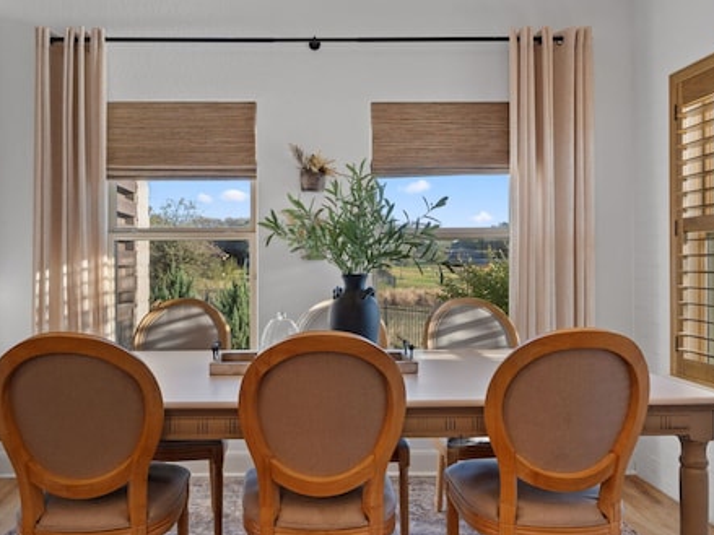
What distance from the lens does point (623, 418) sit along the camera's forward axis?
1874mm

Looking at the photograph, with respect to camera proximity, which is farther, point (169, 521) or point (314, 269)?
point (314, 269)

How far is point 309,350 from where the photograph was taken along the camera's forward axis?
168 centimetres

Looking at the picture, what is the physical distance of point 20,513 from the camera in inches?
70.9

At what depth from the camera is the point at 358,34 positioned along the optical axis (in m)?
3.71

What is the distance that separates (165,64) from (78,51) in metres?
0.46

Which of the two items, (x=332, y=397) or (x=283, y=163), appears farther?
(x=283, y=163)

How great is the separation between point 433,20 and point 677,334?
211 centimetres

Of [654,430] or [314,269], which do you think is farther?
[314,269]

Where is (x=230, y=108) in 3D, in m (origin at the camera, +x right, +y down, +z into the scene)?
(-0.72, -0.90, 3.64)

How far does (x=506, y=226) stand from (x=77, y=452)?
2.74 metres

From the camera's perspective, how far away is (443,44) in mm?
3725

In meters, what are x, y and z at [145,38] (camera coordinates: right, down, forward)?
(-1.18, -1.28, 3.57)

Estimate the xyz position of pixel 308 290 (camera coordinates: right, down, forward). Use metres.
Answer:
(-0.28, 0.13, 3.69)

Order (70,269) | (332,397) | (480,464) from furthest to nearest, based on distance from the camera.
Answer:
1. (70,269)
2. (480,464)
3. (332,397)

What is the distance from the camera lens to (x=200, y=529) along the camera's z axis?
2.78 metres

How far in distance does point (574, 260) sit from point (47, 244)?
2858 millimetres

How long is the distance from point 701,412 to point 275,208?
2.33 meters

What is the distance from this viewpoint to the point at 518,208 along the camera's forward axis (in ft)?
11.9

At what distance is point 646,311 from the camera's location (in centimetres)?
368

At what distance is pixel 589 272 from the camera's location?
362 cm

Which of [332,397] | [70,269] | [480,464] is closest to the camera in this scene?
[332,397]

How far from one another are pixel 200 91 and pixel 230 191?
1.90ft
